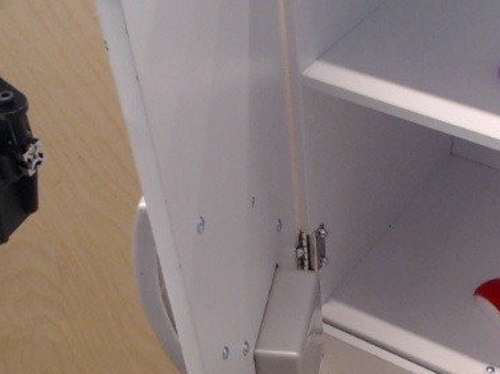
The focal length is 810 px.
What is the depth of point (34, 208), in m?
0.329
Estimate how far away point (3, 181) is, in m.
0.297
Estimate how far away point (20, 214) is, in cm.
32.7
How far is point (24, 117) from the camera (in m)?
0.297
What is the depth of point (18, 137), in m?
0.286
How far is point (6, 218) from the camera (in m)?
0.319
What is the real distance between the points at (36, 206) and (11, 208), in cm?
1.1
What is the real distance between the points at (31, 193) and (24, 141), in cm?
3.8
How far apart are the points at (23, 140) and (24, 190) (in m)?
0.040
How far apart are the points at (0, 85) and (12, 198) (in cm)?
5.1
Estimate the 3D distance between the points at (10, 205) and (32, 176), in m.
0.015
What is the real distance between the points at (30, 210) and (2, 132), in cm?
4.9
